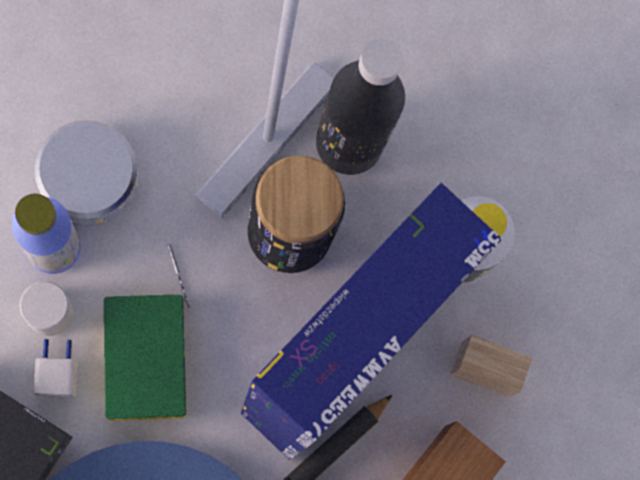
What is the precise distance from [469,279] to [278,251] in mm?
176

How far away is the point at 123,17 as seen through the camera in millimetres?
1265

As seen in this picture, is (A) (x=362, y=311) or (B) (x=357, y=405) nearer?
(A) (x=362, y=311)

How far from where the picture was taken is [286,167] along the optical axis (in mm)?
1110

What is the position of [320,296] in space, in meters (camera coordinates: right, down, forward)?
(0.000, 0.048, 1.231)

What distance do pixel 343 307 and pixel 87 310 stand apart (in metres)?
0.342

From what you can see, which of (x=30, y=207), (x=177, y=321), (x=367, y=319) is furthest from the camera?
(x=177, y=321)

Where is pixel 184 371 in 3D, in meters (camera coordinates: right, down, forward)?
(-0.112, 0.108, 1.184)

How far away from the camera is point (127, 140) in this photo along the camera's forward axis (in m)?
1.244

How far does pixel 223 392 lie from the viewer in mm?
1208

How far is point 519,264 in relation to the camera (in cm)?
125.1

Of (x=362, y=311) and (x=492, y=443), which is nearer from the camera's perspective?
(x=362, y=311)

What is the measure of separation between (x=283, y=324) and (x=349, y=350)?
0.948ft

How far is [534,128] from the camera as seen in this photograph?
50.23 inches

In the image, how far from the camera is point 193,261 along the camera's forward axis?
122.8 centimetres

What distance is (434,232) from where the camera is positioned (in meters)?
0.959

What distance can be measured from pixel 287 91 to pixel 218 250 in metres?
0.152
